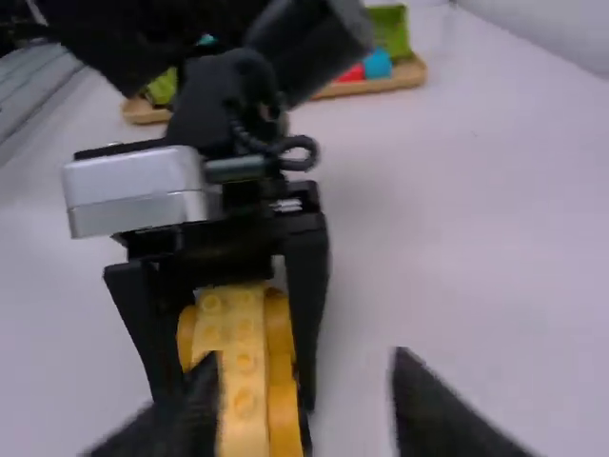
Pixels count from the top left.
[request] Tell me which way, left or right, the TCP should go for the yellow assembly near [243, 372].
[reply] Left.
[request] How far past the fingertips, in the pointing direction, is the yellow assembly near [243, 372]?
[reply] 1.6 inches.
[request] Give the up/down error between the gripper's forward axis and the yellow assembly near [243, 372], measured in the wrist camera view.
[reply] Down 1.8 inches.
